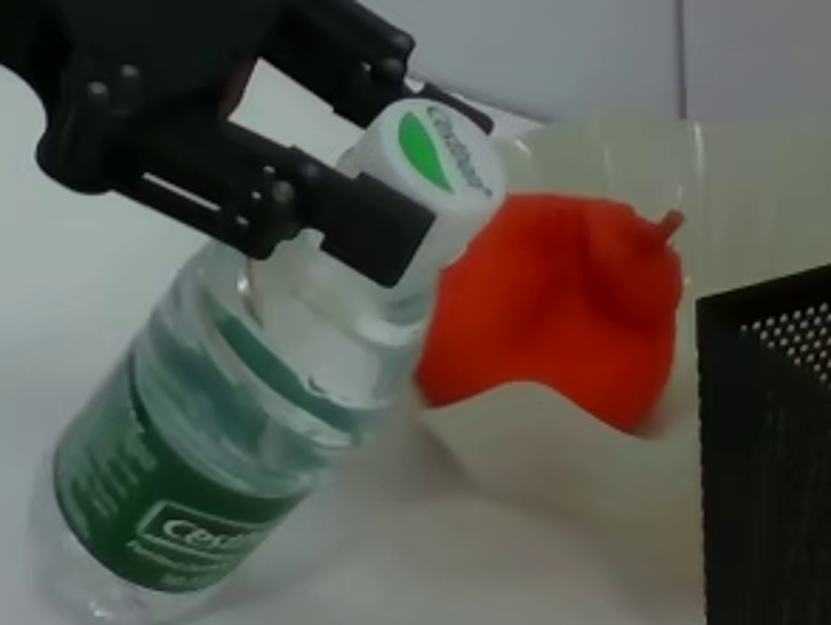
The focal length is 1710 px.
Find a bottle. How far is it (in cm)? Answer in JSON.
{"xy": [269, 369], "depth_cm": 39.4}
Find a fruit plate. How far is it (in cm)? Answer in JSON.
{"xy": [778, 199], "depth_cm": 58.9}
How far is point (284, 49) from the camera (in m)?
0.396
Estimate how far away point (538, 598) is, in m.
0.465
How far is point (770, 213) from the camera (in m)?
0.589
